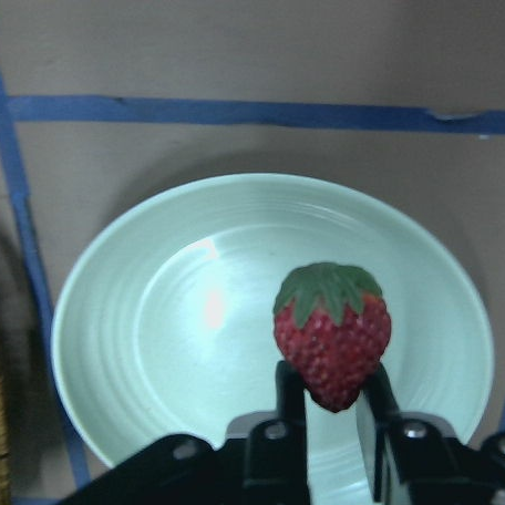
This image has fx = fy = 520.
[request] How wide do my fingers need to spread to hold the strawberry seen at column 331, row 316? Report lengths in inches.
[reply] around 1.2 in
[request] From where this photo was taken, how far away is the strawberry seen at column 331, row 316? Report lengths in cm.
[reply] around 13.3 cm
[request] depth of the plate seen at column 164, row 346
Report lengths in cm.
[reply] around 25.0 cm
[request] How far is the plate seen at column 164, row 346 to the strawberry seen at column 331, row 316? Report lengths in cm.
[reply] around 14.0 cm
